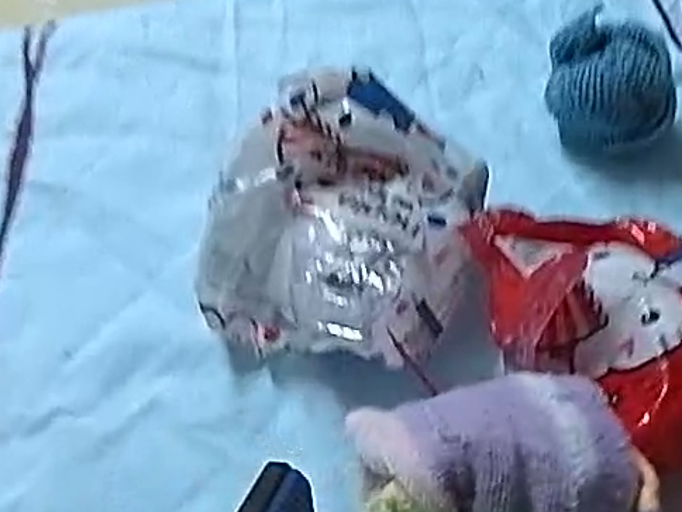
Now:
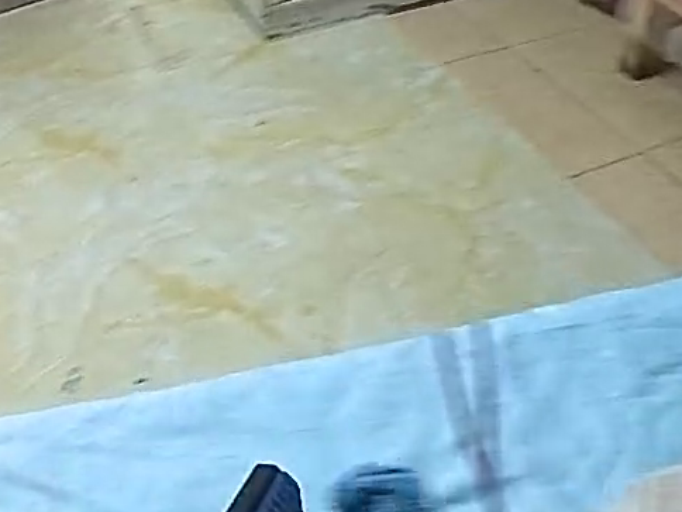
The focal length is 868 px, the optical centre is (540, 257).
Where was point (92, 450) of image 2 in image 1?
[250, 26]
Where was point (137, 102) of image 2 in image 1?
out of view
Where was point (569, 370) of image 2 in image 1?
out of view
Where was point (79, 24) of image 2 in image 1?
out of view
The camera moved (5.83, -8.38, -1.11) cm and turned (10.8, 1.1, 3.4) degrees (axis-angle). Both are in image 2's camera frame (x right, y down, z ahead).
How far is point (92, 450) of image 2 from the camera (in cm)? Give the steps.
In image 1: (250, 26)
Lens distortion: too large to triangulate
Depth by eye ≈ 26.5 cm
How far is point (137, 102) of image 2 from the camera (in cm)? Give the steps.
In image 1: out of view, so can't triangulate
Depth by eye ≈ 176.1 cm
